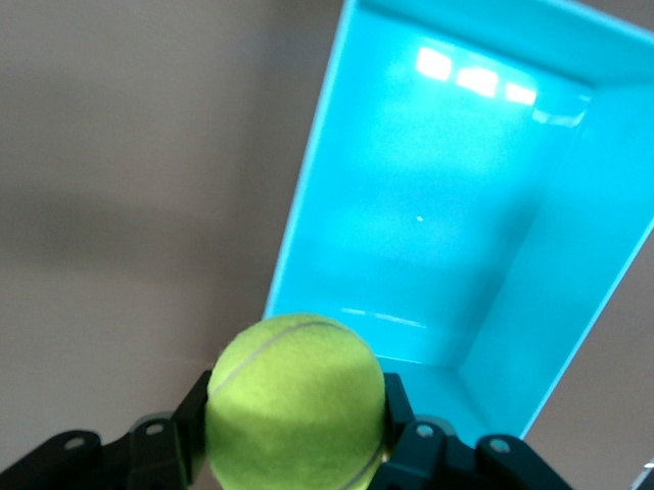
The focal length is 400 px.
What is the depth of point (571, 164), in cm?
33.7
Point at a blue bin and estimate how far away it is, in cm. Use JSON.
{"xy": [471, 216], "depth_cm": 35.9}
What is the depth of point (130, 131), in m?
0.297
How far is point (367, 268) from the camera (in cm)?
36.8
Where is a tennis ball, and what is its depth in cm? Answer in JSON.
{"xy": [293, 419], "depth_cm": 12.1}
